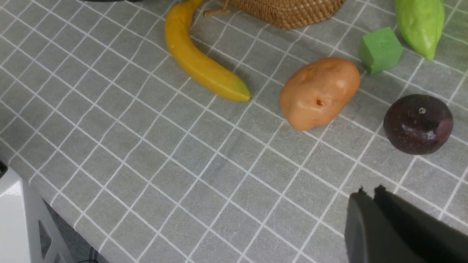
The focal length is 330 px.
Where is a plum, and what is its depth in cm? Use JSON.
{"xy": [418, 119], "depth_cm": 32.5}
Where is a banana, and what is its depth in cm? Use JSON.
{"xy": [213, 77], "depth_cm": 40.8}
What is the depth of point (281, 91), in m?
0.380
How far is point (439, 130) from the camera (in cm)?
32.2
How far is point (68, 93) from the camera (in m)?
0.483
